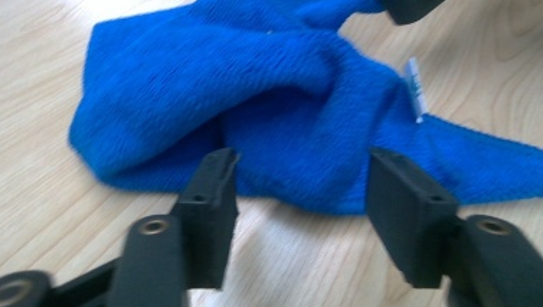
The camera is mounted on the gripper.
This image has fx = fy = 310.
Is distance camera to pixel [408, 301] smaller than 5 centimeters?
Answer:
nope
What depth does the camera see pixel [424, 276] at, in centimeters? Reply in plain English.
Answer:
The depth of pixel [424, 276] is 7 centimeters.
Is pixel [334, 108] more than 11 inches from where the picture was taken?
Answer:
nope
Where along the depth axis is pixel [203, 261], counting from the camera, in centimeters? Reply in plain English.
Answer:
From where the picture was taken, pixel [203, 261] is about 7 centimeters away.
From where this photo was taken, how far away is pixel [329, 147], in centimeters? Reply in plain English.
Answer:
The estimated depth of pixel [329, 147] from the camera is 12 centimeters.
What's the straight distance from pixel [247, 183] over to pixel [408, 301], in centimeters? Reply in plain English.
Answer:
From pixel [247, 183] to pixel [408, 301] it is 8 centimeters.
